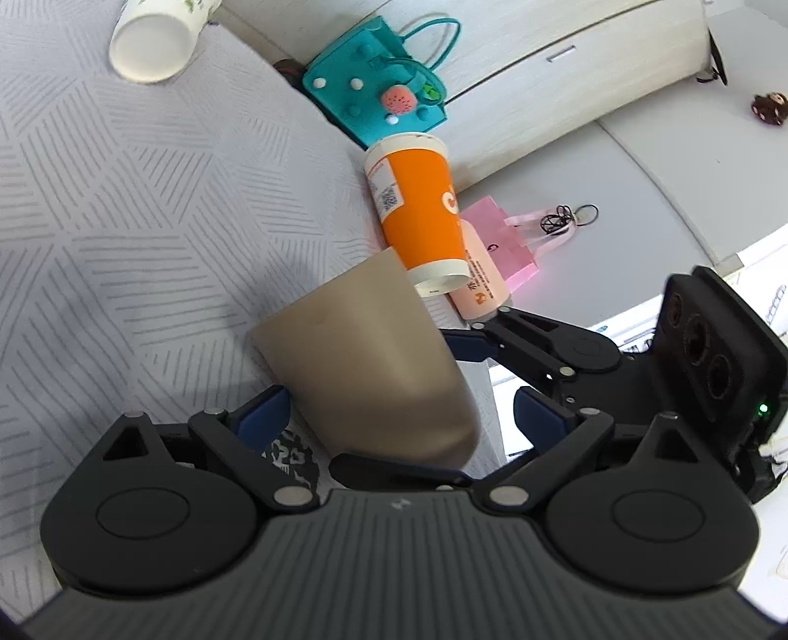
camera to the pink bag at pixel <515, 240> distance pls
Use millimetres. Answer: ~973 mm.
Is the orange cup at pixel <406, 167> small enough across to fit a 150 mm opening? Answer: Yes.
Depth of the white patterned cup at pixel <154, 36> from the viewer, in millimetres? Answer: ~123 mm.
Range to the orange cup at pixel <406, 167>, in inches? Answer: ~11.9 in.
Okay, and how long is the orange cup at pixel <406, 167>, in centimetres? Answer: ~14.9 cm.
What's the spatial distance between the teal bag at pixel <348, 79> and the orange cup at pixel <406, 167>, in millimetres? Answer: ~520 mm.
